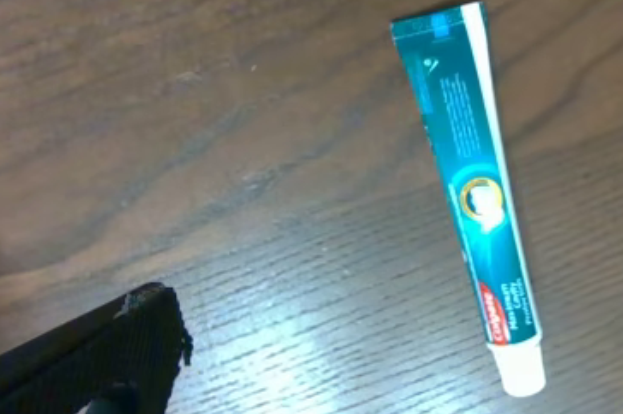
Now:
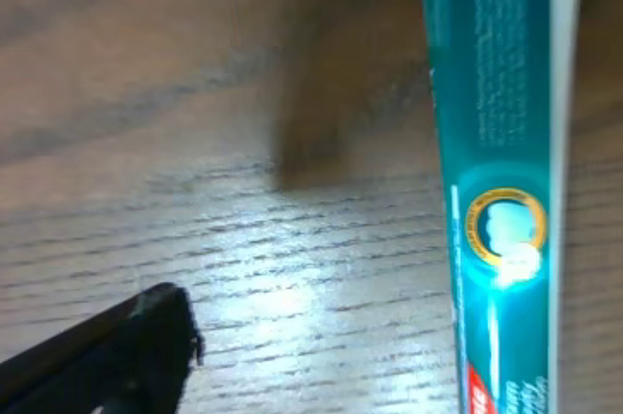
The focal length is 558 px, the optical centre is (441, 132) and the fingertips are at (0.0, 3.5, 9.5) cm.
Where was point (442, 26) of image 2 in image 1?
[427, 102]
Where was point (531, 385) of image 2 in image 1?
[514, 283]
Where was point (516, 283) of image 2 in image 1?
[493, 228]
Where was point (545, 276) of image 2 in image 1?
[508, 221]
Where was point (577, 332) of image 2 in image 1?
[538, 259]
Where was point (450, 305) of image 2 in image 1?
[460, 255]
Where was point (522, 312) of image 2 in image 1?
[500, 243]
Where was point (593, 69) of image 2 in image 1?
[508, 108]
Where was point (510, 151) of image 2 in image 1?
[475, 159]
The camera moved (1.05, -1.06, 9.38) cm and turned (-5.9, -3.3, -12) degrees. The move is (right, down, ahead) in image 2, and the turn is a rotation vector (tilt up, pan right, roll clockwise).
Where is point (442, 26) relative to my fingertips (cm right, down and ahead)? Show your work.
In image 1: (427, 102)
Lens distortion: small
With the camera's turn undone = (427, 102) rotated by (5.9, 3.3, 12) degrees = (472, 45)
Parallax in x = 472 − 442 = 30 px
Pixels from centre = 472 − 441 = 31 px
Depth = (focal length × move right − pixels from centre × move ahead) ÷ parallax = (558 × 1.05 − 31 × 9.38) ÷ 30 = (585.9 − 290.78) ÷ 30 = 295.12 ÷ 30 = 9.8 cm
Right of the camera = (x − centre x) × depth ÷ focal length = (442 − 441) × 9.8 ÷ 558 = 0.0 cm
Down from the camera = (y − centre y) × depth ÷ focal length = (26 − 132) × 9.8 ÷ 558 = -1.9 cm
From the fingertips = (right, down, depth) − fingertips = (0.0, -1.9, 9.8) − (0.0, 3.5, 9.5) = (0.0, -5.4, 0.3) cm
Between the fingers? no
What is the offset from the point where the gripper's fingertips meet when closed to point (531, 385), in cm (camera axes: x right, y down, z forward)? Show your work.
In image 1: (514, 283)
Lens distortion: small
With the camera's turn undone = (514, 283) rotated by (5.9, 3.3, 12) degrees = (518, 239)
Parallax in y = 239 − 385 = -146 px
Pixels from centre = 239 − 132 = 107 px
Depth = (focal length × move down − pixels from centre × move ahead) ÷ parallax = (558 × (-1.06) − 107 × 9.38) ÷ (-146) = (-591.48 − 1003.66) ÷ (-146) = -1595.14 ÷ (-146) = 10.9 cm
Right of the camera = (x − centre x) × depth ÷ focal length = (531 − 441) × 10.9 ÷ 558 = 1.8 cm
Down from the camera = (y − centre y) × depth ÷ focal length = (385 − 132) × 10.9 ÷ 558 = 4.9 cm
From the fingertips = (right, down, depth) − fingertips = (1.8, 4.9, 10.9) − (0.0, 3.5, 9.5) = (1.8, 1.4, 1.4) cm
Between the fingers? no
